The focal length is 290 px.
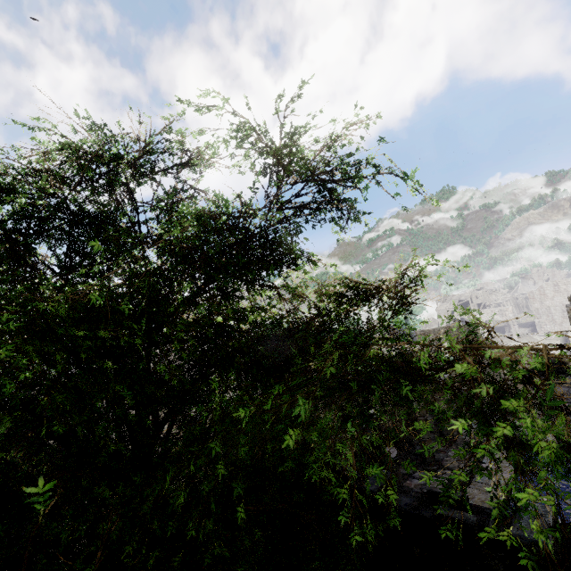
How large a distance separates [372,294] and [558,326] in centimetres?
6982

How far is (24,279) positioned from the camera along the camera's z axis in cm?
438

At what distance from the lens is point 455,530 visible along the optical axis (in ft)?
6.26

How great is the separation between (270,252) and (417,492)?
5540mm

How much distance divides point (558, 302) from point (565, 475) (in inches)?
2823

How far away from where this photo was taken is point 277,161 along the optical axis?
10.3 ft

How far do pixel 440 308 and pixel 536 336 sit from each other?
72.7 feet

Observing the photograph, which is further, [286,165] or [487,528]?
[286,165]

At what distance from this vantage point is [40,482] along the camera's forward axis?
1.50 m

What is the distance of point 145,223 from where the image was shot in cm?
532

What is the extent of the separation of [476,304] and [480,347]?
8655 cm

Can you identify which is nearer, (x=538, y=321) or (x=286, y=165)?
(x=286, y=165)

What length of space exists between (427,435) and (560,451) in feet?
52.0

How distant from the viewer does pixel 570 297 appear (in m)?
18.7

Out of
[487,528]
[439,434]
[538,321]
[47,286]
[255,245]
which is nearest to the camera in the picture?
[487,528]

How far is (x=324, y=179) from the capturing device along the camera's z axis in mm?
3502

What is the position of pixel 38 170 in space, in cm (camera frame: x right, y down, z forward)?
(-324, -150, 375)

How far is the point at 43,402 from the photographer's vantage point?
2.58 m

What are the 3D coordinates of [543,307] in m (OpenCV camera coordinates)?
(50.44, 4.27, 55.75)

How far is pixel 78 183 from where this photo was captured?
3855 millimetres

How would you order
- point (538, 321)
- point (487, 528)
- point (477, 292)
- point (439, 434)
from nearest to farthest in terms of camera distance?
point (487, 528) → point (439, 434) → point (538, 321) → point (477, 292)

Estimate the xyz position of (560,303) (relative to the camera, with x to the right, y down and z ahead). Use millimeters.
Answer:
(51999, 3455, 53938)

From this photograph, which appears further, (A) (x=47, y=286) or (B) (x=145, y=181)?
(B) (x=145, y=181)
